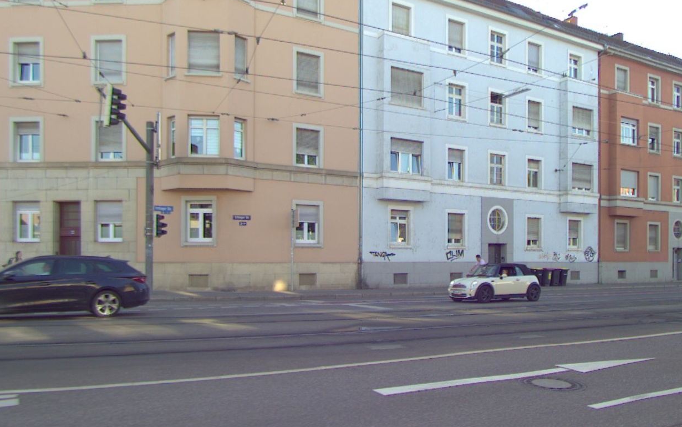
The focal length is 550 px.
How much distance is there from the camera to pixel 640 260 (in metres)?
37.1

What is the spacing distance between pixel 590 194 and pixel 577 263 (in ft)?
14.1

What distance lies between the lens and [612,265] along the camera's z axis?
35620 mm

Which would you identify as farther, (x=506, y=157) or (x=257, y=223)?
(x=506, y=157)

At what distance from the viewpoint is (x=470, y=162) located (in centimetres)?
3021

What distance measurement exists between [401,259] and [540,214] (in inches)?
414

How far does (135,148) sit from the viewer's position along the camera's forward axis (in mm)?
24424

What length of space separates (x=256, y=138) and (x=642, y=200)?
28.2 m

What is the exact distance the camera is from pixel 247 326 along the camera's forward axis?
10527mm

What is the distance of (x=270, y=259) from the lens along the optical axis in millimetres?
24536

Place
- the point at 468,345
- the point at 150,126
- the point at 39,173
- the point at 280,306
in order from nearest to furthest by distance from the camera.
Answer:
the point at 468,345
the point at 280,306
the point at 150,126
the point at 39,173

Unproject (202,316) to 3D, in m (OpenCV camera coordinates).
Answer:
(-3.13, 2.26, 12.46)

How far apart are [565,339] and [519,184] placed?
2388cm

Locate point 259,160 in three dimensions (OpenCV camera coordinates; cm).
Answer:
(-355, -221, 2451)

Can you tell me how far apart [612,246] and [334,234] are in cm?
2107

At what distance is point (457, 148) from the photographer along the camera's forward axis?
98.8 feet

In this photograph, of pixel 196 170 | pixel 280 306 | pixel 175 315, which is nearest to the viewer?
pixel 175 315

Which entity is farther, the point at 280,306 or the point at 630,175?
the point at 630,175

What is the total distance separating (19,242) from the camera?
24.7 metres

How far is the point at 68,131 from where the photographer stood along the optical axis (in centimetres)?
2486

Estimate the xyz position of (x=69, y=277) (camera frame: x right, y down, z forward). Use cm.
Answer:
(-626, 143, 1297)

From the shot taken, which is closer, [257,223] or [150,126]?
[150,126]

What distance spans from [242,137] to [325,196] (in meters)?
4.60
